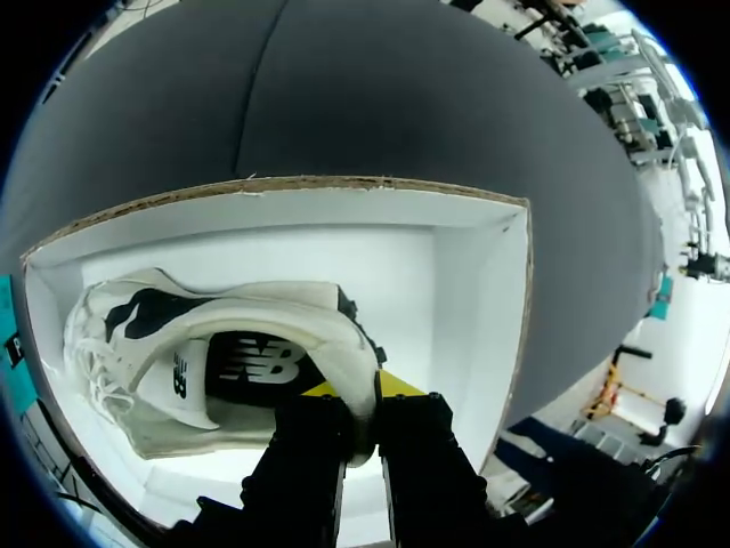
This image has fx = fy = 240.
In camera coordinates, the spot at (534, 377) has a depth of 27.2 centimetres.
As far as I can tell, the spot at (420, 345) is 19.7 centimetres from the camera.
The spot at (534, 314) lies at roughly 25.0 centimetres from the camera.
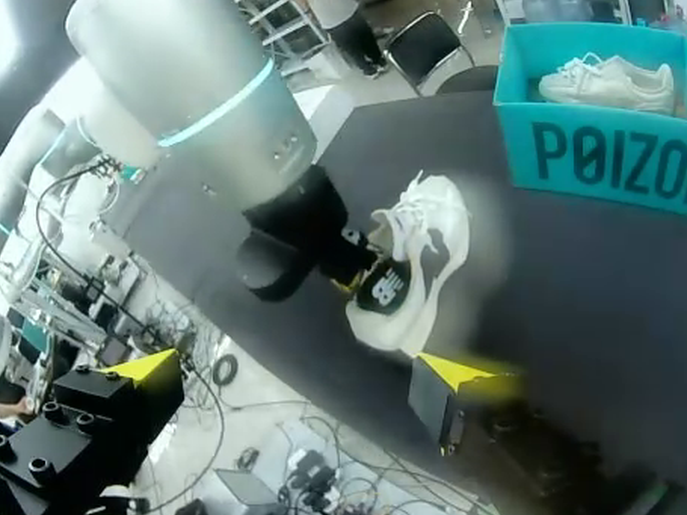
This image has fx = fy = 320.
In camera coordinates, the spot at (378, 209) has a depth of 59.2 centimetres.
As far as I can tell, the spot at (431, 32) is 92.5 centimetres from the camera.
The spot at (85, 310) lies at roughly 283.3 centimetres from the camera.
